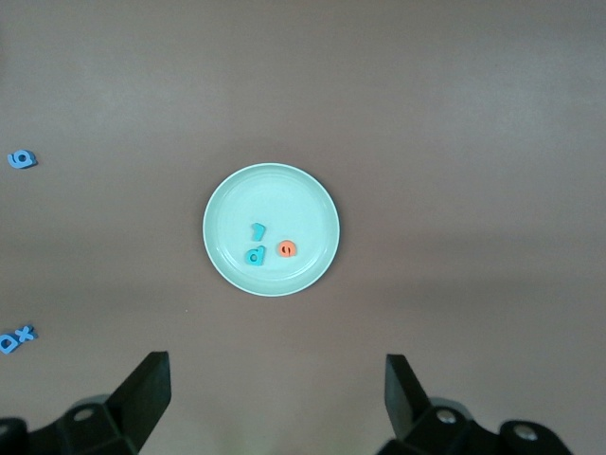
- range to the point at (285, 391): 61.4 centimetres
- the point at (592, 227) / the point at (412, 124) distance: 32.4 centimetres
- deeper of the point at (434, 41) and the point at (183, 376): the point at (183, 376)
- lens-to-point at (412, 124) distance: 52.6 centimetres
